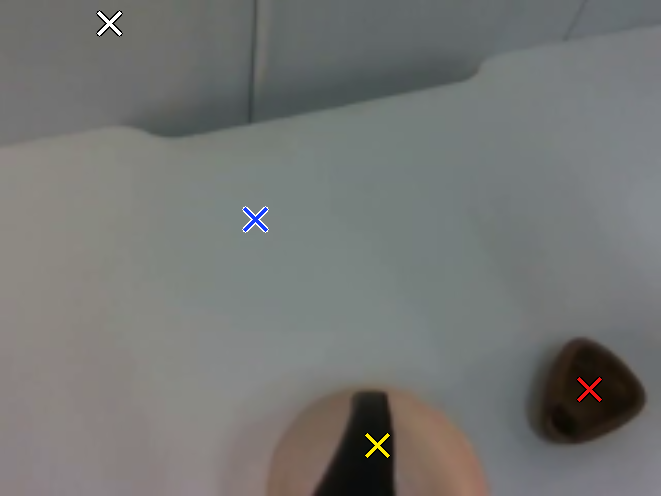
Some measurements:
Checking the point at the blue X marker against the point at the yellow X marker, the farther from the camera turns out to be the point at the blue X marker.
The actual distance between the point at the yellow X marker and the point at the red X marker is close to 487mm.
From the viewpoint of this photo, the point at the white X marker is 519mm away.
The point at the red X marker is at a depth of 528mm.
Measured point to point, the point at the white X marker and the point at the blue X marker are 199mm apart.
